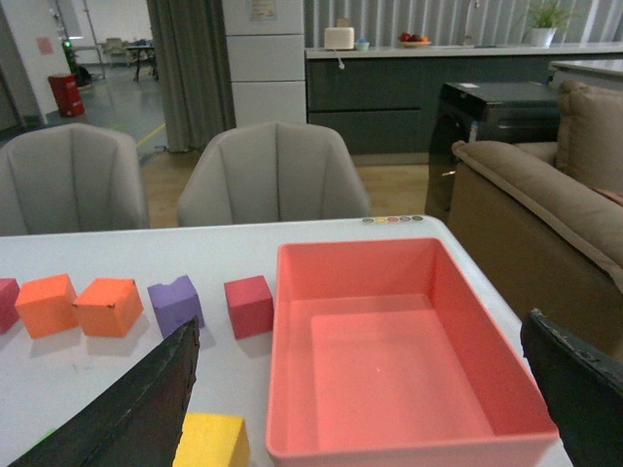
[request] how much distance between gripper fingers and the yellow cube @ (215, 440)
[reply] About 31.1 cm.
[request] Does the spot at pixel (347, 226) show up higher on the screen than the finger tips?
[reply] Yes.
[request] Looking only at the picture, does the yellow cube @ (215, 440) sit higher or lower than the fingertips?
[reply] Lower.
